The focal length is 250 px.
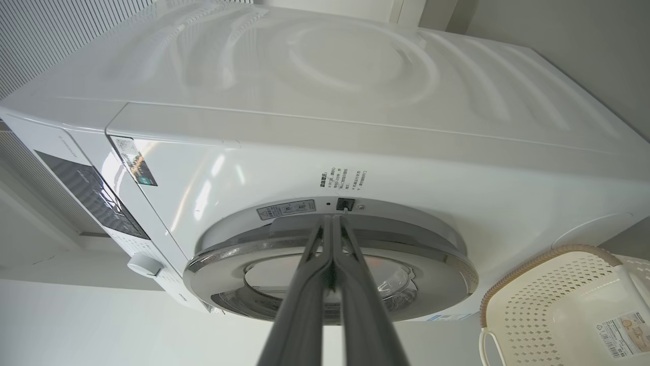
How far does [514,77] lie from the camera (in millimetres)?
311

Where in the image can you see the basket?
(548, 295)

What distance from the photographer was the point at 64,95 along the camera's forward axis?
20.4 centimetres

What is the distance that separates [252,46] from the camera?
28.5 centimetres

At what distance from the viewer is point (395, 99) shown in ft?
0.802

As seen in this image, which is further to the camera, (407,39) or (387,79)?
(407,39)

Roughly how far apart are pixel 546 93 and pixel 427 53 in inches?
5.94

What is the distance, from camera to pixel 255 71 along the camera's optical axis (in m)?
0.251

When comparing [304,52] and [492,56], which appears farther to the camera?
[492,56]

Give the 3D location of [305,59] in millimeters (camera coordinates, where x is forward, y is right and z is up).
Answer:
(277, -19, 136)

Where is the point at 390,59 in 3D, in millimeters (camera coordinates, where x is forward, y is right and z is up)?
(303, 83, 150)

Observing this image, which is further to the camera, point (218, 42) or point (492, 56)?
point (492, 56)

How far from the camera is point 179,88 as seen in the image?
0.222 metres

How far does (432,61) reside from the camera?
0.314 metres

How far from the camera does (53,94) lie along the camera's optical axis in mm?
204

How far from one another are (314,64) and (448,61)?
0.588 feet

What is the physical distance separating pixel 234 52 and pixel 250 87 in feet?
0.240

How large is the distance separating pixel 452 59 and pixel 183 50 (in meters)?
0.328
